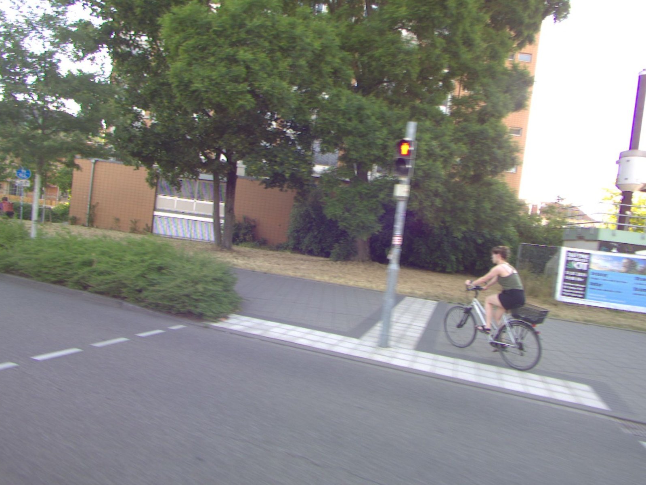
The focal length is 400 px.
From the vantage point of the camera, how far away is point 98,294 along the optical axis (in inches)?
304

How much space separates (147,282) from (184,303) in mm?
1106

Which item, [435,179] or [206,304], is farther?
[435,179]

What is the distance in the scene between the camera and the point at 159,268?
7.81 metres

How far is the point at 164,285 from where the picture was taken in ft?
23.1

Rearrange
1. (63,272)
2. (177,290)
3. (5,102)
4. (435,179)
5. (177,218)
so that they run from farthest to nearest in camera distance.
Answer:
(177,218) → (435,179) → (5,102) → (63,272) → (177,290)

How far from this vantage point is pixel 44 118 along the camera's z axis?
947 cm

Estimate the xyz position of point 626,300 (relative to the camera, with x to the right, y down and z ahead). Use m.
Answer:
(9.74, 1.80, 12.51)

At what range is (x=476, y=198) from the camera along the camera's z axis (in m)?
14.6

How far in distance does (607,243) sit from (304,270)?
10.6 metres

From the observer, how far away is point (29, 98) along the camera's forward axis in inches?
331

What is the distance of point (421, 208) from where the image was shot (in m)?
13.6

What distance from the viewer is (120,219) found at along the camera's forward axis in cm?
2949

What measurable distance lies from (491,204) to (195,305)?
11947mm

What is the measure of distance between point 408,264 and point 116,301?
1846 cm

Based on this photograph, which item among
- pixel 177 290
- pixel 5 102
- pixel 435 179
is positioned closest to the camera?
pixel 177 290

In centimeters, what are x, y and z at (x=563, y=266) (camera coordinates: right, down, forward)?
(798, 75, 1304)

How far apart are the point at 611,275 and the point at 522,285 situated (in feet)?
30.5

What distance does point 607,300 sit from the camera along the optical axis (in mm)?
12658

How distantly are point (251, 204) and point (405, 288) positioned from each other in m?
18.1

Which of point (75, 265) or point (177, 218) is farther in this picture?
point (177, 218)

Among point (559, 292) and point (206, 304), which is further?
point (559, 292)

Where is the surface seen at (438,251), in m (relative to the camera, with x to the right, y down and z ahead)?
(5.96, 0.45, 20.40)
